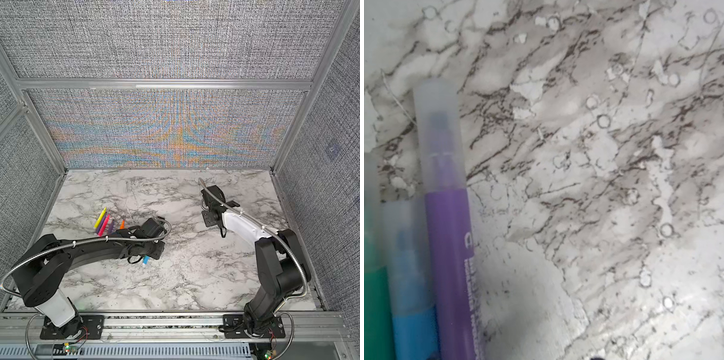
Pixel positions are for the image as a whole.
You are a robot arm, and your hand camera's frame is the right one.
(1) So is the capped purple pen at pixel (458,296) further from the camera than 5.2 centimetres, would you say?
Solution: Yes
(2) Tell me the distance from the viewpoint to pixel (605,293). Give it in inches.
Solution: Estimated at 5.0 inches.
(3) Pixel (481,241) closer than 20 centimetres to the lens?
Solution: Yes
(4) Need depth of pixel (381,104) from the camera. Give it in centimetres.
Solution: 11.6 centimetres.
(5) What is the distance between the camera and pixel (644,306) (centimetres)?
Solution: Pixel (644,306) sits about 13.0 centimetres away.
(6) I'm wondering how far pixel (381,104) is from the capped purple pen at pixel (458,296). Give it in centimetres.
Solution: Close to 7.1 centimetres.
